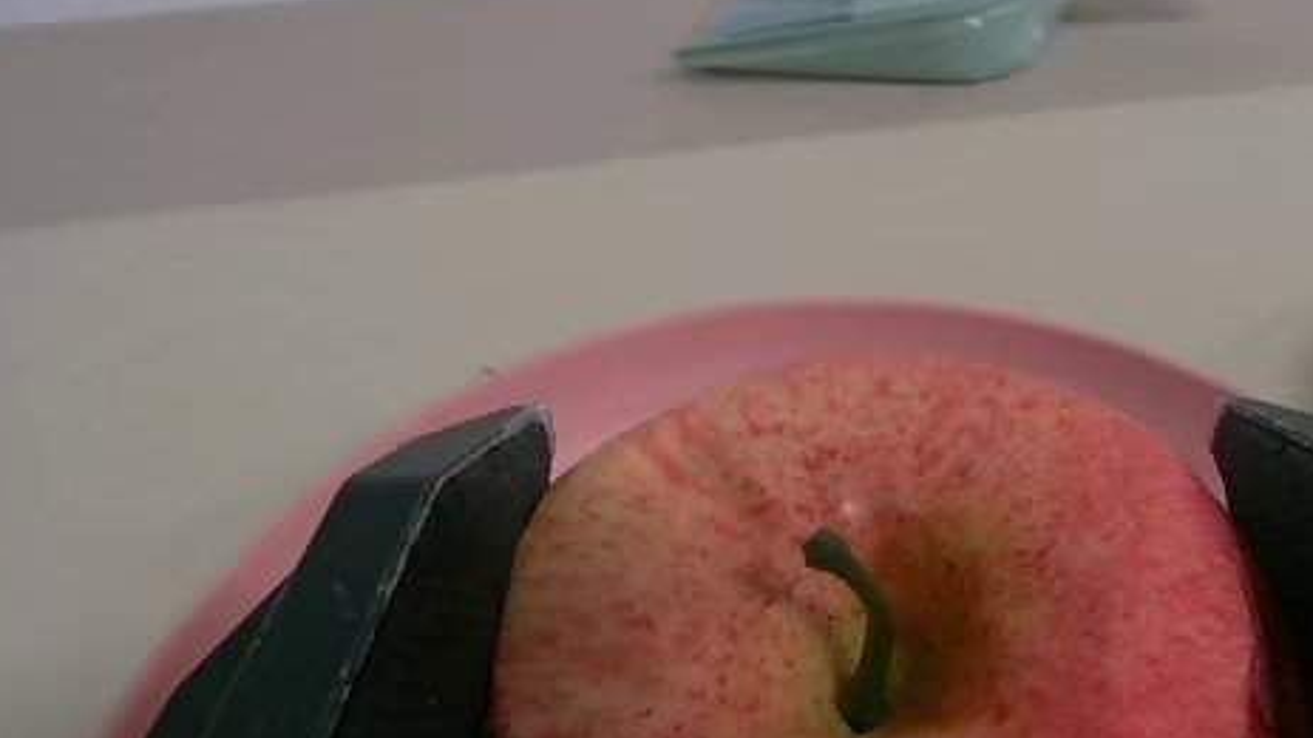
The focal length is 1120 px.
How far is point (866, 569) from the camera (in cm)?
8.5
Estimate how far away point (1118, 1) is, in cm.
42.9
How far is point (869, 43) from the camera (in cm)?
36.2
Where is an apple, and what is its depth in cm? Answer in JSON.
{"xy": [891, 716], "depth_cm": 7.8}
